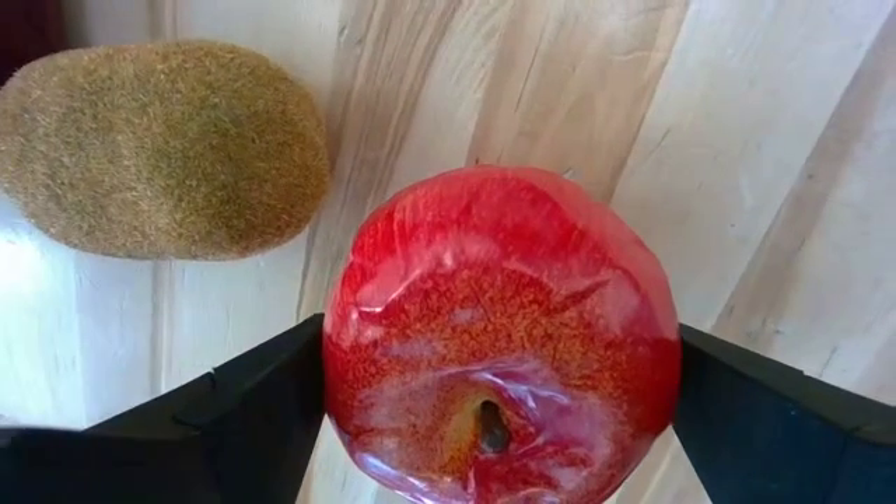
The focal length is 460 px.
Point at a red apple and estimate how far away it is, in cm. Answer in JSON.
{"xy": [497, 322], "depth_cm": 7.8}
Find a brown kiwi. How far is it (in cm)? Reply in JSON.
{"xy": [161, 146], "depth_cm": 9.1}
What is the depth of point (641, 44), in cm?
11.5
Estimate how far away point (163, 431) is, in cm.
5.6
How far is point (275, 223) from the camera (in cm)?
10.5
